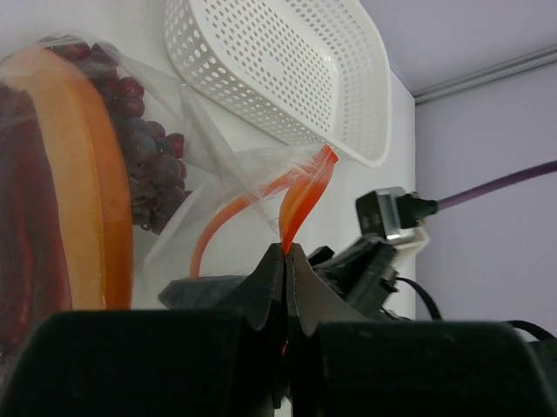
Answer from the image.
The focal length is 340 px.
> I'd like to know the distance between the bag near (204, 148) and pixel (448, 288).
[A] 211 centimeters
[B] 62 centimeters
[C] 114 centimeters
B
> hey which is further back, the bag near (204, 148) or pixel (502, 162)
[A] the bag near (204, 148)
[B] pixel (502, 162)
B
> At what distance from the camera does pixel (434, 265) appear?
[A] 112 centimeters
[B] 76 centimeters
B
